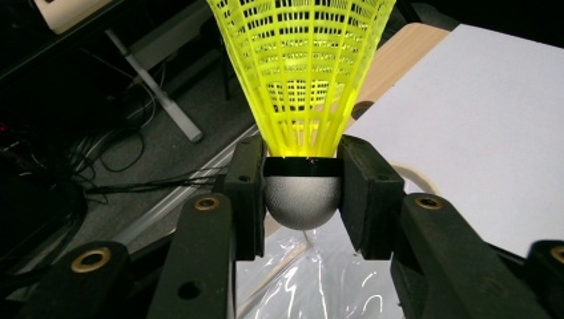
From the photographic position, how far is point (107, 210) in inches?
54.19

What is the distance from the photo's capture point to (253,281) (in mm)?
371

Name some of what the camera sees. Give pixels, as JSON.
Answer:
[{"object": "shuttlecock", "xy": [302, 200]}]

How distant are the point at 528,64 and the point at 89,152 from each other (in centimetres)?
190.1

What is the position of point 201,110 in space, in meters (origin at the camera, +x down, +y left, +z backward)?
(-0.266, 0.437, -1.591)

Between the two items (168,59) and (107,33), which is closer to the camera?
(107,33)

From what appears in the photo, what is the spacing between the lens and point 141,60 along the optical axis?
1.477 metres

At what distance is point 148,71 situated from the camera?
1.624 metres

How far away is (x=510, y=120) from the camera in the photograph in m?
0.406

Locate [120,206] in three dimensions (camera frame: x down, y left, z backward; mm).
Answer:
(228, 766, -1370)

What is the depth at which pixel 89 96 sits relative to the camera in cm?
137.6

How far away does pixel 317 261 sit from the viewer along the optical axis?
0.367 metres

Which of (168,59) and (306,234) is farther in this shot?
(168,59)

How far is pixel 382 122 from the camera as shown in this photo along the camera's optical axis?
460 millimetres

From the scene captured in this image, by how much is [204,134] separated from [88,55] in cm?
70.5

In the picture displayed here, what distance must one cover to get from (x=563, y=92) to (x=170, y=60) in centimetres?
200.6

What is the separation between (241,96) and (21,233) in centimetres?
118.0

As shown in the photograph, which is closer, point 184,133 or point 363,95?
point 363,95
